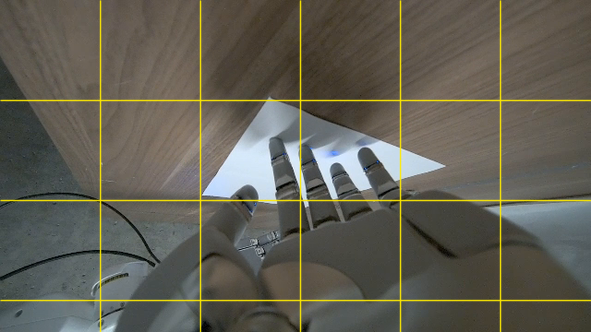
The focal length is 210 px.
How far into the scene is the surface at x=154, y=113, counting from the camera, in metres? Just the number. 0.12
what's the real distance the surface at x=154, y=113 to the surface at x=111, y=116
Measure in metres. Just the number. 0.03
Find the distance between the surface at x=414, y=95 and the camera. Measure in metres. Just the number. 0.10
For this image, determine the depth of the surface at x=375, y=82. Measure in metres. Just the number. 0.09
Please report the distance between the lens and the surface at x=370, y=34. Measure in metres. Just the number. 0.07
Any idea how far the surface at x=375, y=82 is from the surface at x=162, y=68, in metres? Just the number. 0.09
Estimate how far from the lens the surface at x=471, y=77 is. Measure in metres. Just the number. 0.09
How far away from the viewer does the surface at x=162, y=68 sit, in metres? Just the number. 0.09
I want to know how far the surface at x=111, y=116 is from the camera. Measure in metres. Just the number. 0.12
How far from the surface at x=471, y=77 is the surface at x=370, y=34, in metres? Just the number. 0.05
